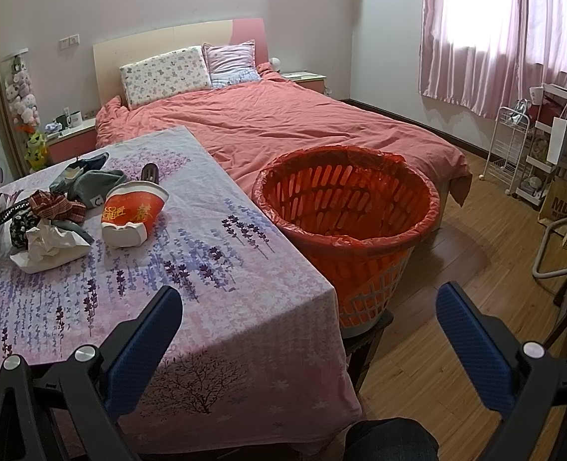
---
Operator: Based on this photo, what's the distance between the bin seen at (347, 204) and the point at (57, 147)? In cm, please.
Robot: around 211 centimeters
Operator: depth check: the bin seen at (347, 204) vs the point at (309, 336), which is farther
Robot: the bin seen at (347, 204)
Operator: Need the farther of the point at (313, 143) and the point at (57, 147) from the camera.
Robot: the point at (57, 147)
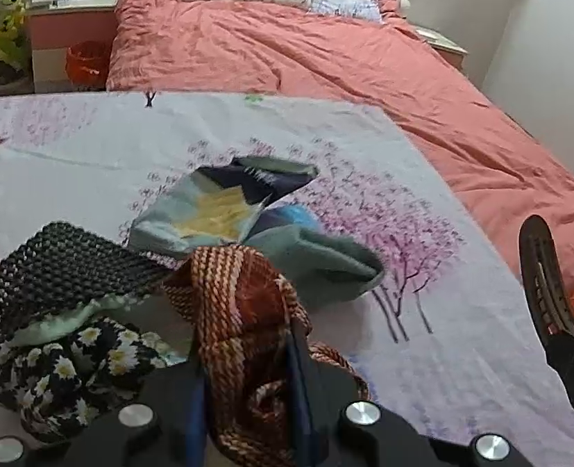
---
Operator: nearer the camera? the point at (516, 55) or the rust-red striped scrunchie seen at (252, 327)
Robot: the rust-red striped scrunchie seen at (252, 327)
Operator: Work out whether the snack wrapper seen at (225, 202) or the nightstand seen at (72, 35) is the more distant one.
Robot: the nightstand
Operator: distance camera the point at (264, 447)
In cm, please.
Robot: around 9 centimeters
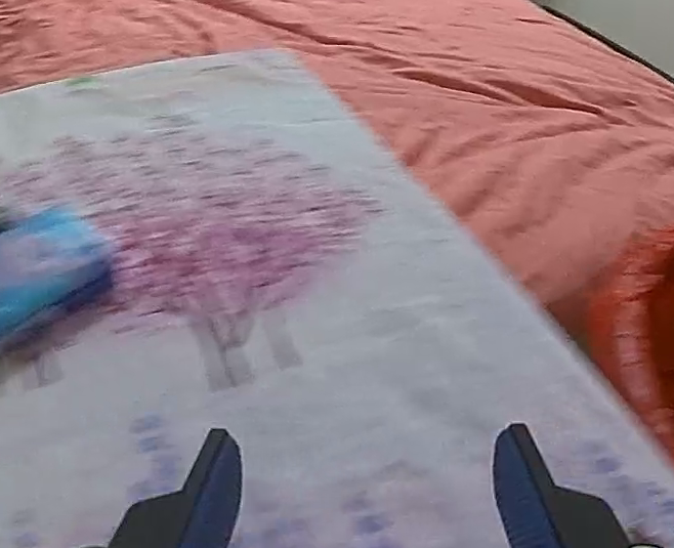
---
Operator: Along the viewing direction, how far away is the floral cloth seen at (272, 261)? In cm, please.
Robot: around 28 centimeters
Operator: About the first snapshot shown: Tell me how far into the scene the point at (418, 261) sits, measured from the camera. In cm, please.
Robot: around 128 centimeters
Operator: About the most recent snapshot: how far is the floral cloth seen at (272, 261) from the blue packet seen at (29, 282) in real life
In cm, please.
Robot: around 11 centimeters
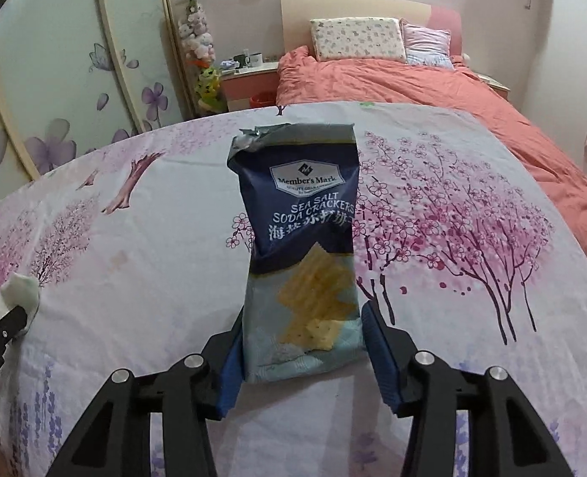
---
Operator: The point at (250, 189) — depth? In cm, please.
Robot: around 9 centimeters
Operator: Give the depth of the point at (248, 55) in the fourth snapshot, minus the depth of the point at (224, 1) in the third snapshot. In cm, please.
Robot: 28 centimeters
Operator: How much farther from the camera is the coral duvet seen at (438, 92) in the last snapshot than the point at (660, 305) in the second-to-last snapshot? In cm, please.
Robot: 70 centimeters
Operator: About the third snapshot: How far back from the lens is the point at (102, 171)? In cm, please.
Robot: around 33 centimeters
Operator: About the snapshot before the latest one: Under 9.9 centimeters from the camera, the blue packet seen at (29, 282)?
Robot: no
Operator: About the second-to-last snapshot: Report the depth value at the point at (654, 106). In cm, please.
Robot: around 113 centimeters
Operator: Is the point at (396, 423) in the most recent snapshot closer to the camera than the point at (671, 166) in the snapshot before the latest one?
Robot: yes
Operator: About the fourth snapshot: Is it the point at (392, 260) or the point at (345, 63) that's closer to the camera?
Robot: the point at (392, 260)
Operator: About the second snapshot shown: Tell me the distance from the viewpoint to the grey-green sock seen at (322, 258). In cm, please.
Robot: around 22 centimeters
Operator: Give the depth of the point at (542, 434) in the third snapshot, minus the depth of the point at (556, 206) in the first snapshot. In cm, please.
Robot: -106 centimeters
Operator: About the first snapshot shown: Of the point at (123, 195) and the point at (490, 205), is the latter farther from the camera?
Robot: yes
